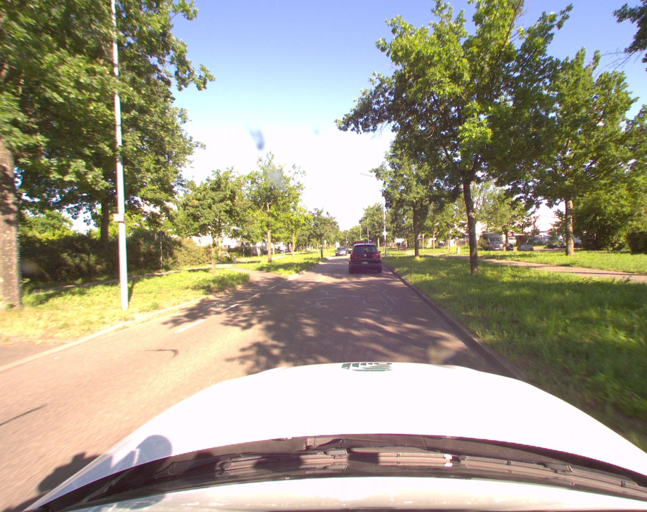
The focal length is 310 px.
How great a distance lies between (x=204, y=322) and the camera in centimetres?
731

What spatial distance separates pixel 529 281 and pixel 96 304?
12.3 metres

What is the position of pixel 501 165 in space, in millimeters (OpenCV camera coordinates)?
(6253, -3113, 10006)

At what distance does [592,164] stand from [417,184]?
10.9 metres

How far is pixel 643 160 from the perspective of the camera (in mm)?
12680

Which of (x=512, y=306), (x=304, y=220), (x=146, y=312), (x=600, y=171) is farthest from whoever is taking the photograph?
(x=304, y=220)

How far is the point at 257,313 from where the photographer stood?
7.72 metres

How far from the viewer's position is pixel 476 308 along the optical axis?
587 centimetres

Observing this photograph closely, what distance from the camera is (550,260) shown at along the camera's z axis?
1441 cm

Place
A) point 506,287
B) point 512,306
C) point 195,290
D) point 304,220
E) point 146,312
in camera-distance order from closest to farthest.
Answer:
point 512,306, point 506,287, point 146,312, point 195,290, point 304,220

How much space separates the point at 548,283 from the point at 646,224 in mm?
18280

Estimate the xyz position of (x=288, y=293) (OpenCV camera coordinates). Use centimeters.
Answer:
(-110, 124, 1081)

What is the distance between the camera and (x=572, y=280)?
793 cm

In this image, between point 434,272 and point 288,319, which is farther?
point 434,272

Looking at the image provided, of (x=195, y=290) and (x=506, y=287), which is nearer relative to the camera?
(x=506, y=287)

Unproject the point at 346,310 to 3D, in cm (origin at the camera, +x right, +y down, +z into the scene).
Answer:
(59, 127, 739)

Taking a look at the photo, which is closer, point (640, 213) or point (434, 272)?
point (434, 272)

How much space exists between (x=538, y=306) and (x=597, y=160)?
15864 mm

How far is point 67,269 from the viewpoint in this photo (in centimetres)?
1770

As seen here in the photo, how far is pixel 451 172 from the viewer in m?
12.6

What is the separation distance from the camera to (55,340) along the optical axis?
6.70 m

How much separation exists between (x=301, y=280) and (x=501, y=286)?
8849mm

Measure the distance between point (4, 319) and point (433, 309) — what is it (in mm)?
9377
